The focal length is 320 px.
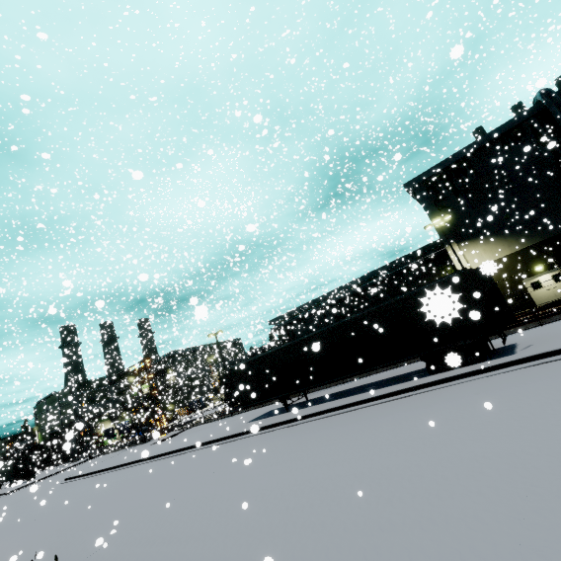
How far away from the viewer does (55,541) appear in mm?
10564

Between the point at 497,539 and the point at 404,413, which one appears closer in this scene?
the point at 497,539

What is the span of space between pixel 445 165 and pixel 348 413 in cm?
2760

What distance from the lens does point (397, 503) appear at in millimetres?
5518

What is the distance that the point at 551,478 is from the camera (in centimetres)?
472

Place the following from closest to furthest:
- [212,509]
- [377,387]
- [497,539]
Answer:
[497,539] < [212,509] < [377,387]

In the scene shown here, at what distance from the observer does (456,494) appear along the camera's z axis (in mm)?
5161

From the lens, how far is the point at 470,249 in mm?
30793

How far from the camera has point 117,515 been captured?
36.5 feet

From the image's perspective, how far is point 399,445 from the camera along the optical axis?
807 cm

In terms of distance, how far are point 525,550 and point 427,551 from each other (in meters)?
1.09

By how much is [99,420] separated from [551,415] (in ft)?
283

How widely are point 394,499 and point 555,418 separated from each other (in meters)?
3.78

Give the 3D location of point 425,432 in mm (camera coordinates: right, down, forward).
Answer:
(3738, 3922, 8390)

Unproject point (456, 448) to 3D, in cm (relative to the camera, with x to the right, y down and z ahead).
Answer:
(366, 350, 677)

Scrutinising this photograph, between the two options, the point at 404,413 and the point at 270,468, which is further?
the point at 404,413

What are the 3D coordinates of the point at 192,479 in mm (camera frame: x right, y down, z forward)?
(-3420, 7663, 12293)

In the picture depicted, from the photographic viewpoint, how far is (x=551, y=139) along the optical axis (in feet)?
88.9

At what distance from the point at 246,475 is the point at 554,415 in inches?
329

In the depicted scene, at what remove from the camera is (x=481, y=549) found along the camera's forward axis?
388 cm

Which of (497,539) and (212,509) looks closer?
(497,539)

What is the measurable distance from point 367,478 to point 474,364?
8651 mm

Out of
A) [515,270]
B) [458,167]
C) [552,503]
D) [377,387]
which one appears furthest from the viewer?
[458,167]
